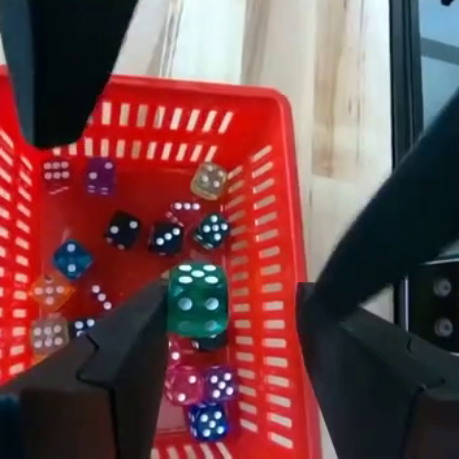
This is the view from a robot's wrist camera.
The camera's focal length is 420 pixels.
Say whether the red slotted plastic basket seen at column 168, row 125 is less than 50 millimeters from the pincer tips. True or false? false
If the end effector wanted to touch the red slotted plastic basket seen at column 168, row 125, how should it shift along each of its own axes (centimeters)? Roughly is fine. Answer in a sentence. Measured from the fingertips in the gripper's own frame, the red slotted plastic basket seen at column 168, row 125 lies 2 centimeters to the left, 4 centimeters up and 9 centimeters forward.
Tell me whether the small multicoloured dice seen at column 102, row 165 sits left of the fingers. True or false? true
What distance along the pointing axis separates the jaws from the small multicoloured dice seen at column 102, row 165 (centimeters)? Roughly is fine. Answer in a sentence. The approach depth from the fingertips to the small multicoloured dice seen at column 102, row 165 is about 9 centimeters.
